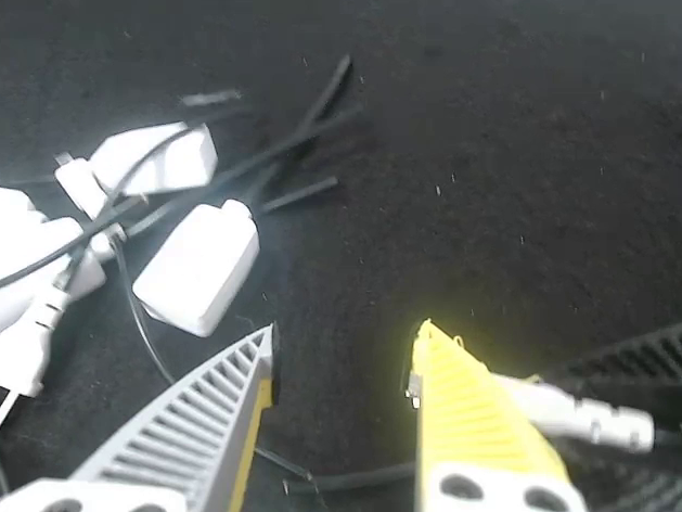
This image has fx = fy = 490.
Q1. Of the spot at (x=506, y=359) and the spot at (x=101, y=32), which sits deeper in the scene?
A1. spot at (x=101, y=32)

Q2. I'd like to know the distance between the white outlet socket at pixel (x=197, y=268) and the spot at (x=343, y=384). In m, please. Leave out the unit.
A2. 0.070

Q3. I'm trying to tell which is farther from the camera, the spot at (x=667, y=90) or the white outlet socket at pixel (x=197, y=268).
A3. spot at (x=667, y=90)

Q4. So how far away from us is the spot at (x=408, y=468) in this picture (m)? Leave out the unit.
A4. 0.169

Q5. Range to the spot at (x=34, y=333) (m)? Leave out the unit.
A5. 0.173

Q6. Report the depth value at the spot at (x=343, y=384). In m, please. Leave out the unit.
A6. 0.184

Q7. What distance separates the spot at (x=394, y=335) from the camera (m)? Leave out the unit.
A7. 0.195

